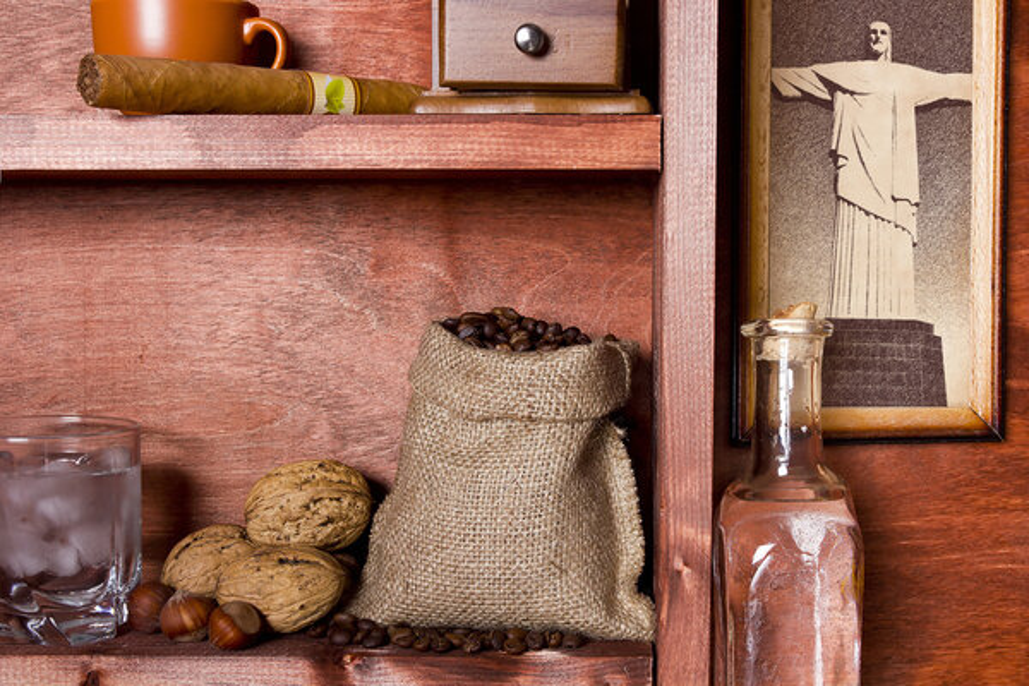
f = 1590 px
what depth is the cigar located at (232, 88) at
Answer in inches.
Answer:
20.8 inches
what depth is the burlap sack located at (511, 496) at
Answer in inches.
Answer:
21.2 inches
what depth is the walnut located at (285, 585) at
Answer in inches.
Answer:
21.2 inches
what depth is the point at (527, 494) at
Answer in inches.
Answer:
21.2 inches
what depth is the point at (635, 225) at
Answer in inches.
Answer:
24.4 inches
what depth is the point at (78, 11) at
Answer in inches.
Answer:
24.3 inches
